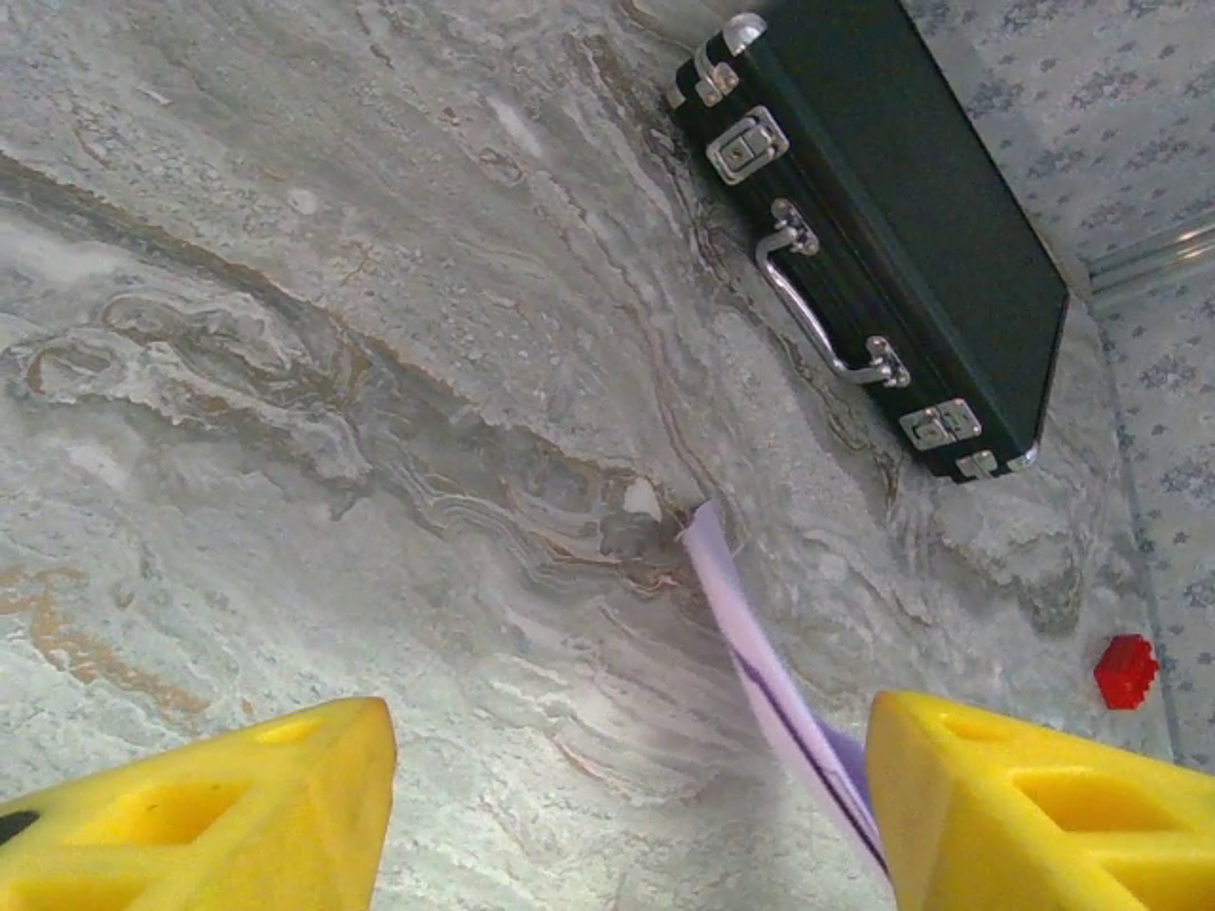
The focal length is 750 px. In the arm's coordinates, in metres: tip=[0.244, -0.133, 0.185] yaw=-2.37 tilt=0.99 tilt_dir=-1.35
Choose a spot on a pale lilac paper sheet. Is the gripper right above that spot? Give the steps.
Pale lilac paper sheet: at (824, 758)
Where the gripper would land: (268, 728)
Error right in the image ~ 0.234 m
Error up in the image ~ -0.013 m
Image right, in the arm's axes = (cos(yaw), sin(yaw)) = (cos(-2.37), sin(-2.37)) = (-0.717, -0.697)
Image up, in the arm's axes = (-sin(yaw), cos(yaw)) = (0.697, -0.717)
Move = error right * image right + error up * image up = 0.234 * (-0.717, -0.697) + (-0.013) * (0.697, -0.717) = (-0.177, -0.154) m
Target = tip + move = (0.244, -0.133) + (-0.177, -0.154) = (0.067, -0.287) m
Distance to move = sqrt((-0.177)**2 + (-0.154)**2) = 0.235 m
Lined up (within 0.02 m)? 0.235 >= 0.02, so no
